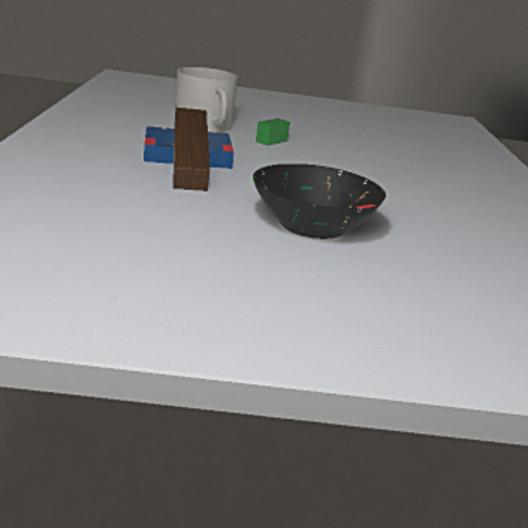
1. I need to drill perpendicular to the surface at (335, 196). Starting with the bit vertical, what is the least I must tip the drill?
50 deg
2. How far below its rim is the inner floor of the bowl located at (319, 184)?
4.7 centimetres
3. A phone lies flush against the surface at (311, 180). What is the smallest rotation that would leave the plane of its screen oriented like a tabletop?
55 deg
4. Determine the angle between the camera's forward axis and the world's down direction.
66 deg
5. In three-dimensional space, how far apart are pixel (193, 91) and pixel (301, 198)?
35.3 centimetres
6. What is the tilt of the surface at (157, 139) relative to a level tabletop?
2 deg
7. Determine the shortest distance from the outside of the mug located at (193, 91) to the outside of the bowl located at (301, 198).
27.4 centimetres
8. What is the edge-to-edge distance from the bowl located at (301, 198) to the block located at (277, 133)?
25.0 centimetres
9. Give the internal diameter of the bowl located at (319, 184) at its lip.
14.1 centimetres
